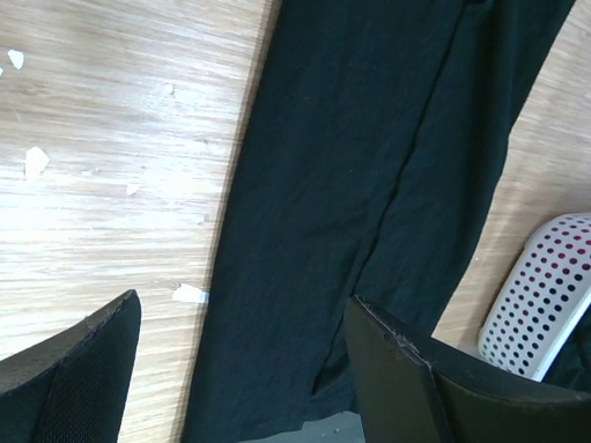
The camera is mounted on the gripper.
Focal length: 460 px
<question>In this wrist-cam shot, is the black cloth at [399, 73] on the left or the right side of the fingers?</question>
<answer>Relative to the gripper, the black cloth at [399, 73] is on the right.</answer>
<question>Measured only along the gripper's pointing direction, how far away from the fingertips is the black cloth at [399, 73] in mm?</question>
<answer>Along the gripper's pointing direction, the black cloth at [399, 73] lies ahead of the fingertips by 178 millimeters.</answer>
